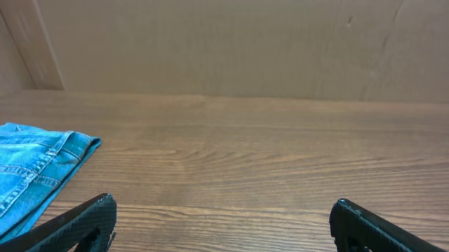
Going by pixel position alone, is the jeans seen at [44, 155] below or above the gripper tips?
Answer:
above
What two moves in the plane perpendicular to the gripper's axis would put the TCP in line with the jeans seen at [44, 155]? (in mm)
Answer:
left 251 millimeters, down 101 millimeters
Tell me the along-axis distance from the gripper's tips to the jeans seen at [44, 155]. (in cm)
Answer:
approx. 19.3 centimeters
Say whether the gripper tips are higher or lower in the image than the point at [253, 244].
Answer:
higher
